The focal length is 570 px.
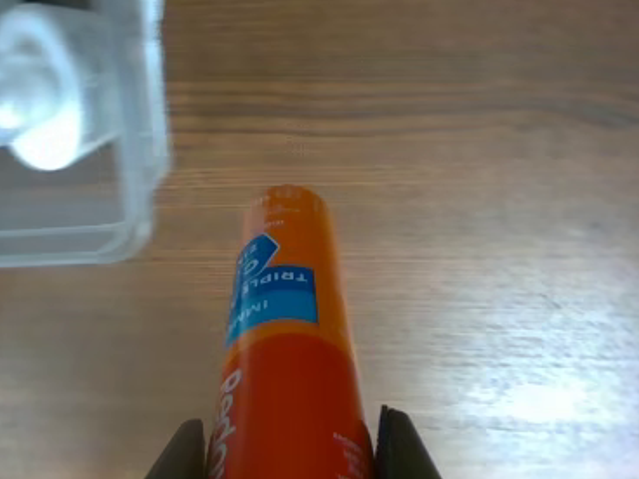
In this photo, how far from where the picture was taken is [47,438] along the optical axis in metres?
0.377

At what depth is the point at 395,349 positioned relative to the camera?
14.05 inches

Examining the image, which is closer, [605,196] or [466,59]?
[466,59]

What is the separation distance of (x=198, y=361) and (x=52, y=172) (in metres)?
0.148

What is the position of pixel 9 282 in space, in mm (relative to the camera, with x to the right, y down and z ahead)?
(-196, 27, 336)

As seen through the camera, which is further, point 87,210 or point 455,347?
point 455,347

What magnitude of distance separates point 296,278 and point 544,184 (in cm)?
24.9

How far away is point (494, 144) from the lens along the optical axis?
0.315 m

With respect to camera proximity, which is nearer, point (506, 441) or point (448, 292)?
point (448, 292)

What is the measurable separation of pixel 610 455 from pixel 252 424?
1.250 ft

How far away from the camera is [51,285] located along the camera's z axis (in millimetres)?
338

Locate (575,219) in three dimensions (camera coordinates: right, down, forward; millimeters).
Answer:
(142, -11, 330)

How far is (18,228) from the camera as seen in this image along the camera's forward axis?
1.064 ft

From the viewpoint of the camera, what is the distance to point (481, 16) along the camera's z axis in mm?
293

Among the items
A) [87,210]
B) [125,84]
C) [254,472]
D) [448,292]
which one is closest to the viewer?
[254,472]

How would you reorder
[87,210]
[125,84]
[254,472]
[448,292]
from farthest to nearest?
[448,292]
[87,210]
[125,84]
[254,472]

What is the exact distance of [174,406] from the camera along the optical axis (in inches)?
14.54

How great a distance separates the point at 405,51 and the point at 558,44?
0.076m

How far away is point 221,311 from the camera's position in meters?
0.346

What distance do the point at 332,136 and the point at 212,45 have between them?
0.080 meters

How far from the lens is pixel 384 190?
0.322 meters

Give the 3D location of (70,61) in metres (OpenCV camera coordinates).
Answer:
(-0.092, -0.066, 0.200)

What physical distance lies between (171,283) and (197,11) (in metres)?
0.157
